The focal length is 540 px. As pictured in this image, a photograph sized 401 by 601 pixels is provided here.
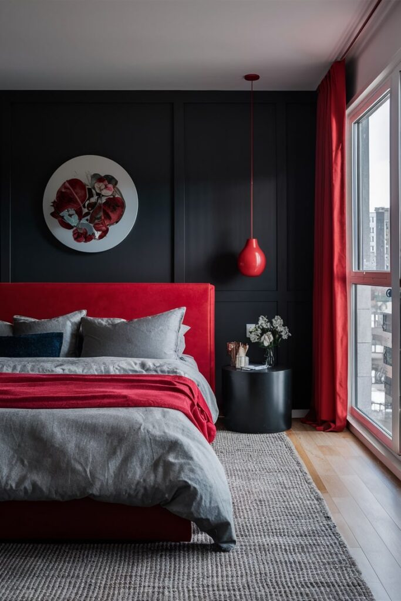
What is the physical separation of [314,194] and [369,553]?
2.98m

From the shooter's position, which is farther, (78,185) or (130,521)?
(78,185)

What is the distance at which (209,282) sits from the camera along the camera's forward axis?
179 inches

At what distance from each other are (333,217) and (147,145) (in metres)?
1.68

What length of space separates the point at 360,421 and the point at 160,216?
2256mm

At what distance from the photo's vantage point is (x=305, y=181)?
14.9ft

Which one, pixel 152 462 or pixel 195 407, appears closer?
pixel 152 462

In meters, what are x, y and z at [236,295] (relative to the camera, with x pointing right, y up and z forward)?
(0.30, 0.04, 4.52)

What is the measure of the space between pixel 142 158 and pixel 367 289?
6.98 feet

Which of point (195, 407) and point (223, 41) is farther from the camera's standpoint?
point (223, 41)

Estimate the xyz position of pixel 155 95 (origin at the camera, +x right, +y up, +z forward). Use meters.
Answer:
(-0.37, 1.71, 4.49)

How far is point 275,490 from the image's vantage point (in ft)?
9.34

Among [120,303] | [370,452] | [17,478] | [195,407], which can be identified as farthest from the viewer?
[120,303]

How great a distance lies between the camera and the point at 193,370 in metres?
3.73

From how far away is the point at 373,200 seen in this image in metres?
3.71

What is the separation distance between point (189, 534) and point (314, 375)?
236cm

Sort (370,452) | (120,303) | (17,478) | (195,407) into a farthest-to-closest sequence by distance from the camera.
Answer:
(120,303), (370,452), (195,407), (17,478)

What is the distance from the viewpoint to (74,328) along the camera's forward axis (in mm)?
3951

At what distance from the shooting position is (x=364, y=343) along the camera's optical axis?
392 cm

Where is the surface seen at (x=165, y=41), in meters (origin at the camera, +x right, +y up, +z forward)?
(-0.23, 1.70, 3.54)

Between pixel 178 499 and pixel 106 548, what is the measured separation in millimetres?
392

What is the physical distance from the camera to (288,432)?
4.01 meters

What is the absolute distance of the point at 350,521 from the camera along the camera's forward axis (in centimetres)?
248
